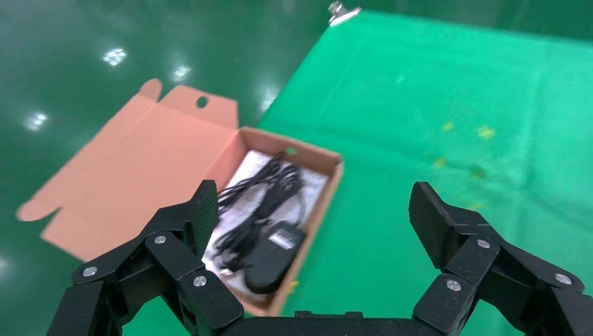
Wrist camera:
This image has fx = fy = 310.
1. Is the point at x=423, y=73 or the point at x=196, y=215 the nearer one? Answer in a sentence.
Of the point at x=423, y=73 and the point at x=196, y=215, the camera is closer to the point at x=196, y=215.
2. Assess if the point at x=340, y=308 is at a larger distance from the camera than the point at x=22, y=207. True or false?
false
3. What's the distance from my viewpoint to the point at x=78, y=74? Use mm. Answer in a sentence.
The camera sees the point at x=78, y=74 at a depth of 659 millimetres.
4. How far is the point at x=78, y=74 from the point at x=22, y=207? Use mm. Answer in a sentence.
As the crow flies, the point at x=78, y=74 to the point at x=22, y=207 is 324 millimetres.
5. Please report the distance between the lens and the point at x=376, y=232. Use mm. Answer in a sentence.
The z-distance from the camera to the point at x=376, y=232 is 406 millimetres.
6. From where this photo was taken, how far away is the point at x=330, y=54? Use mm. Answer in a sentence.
In this image, the depth of the point at x=330, y=54 is roughly 604 millimetres.
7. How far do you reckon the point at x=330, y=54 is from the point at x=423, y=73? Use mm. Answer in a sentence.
The estimated distance from the point at x=423, y=73 to the point at x=330, y=54 is 181 millimetres.
